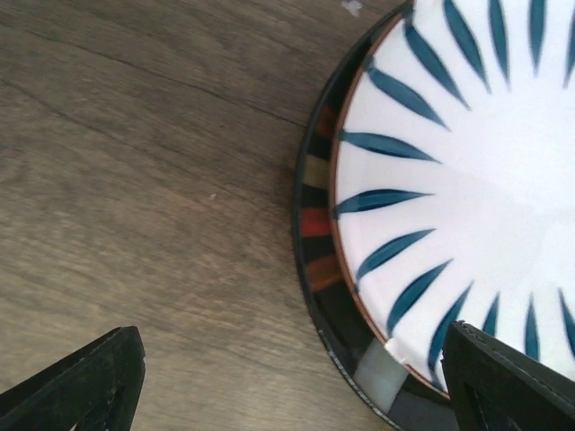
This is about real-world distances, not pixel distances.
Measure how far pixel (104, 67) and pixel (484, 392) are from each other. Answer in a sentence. The distance of pixel (104, 67) from pixel (484, 392) is about 184 mm.
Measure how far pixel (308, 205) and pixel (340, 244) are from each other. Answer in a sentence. The distance of pixel (308, 205) from pixel (340, 244) is about 20 mm.
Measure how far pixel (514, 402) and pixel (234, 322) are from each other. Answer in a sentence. The distance of pixel (514, 402) from pixel (234, 322) is about 121 mm.
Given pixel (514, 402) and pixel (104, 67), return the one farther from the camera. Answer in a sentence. Measured from the camera, the farther of pixel (514, 402) and pixel (104, 67) is pixel (104, 67).
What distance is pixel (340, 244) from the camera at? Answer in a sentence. From the viewpoint of this photo, pixel (340, 244) is 139 mm away.
